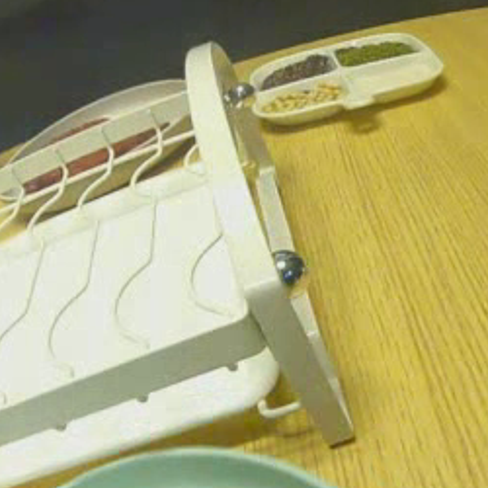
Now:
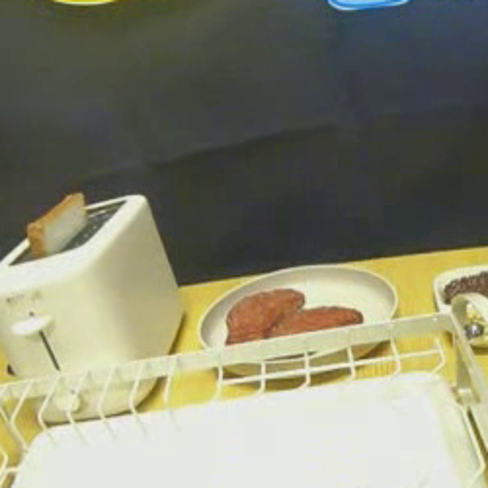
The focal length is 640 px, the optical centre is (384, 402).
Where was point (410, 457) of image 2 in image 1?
[185, 260]
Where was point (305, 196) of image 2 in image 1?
[122, 32]
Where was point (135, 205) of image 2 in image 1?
out of view
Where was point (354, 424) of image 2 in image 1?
[131, 238]
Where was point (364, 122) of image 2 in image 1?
out of view
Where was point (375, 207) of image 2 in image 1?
[201, 28]
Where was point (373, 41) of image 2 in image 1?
out of view
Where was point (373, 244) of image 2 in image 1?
hidden
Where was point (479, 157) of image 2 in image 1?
out of view
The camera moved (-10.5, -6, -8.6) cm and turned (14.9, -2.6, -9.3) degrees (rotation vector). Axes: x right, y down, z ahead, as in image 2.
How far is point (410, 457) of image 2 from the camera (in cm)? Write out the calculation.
In image 1: (185, 260)
Lens distortion: too large to triangulate
Depth by eye ~ 44.1 cm
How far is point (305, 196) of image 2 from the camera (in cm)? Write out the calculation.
In image 1: (122, 32)
Lens distortion: too large to triangulate
Depth by eye ~ 79.9 cm
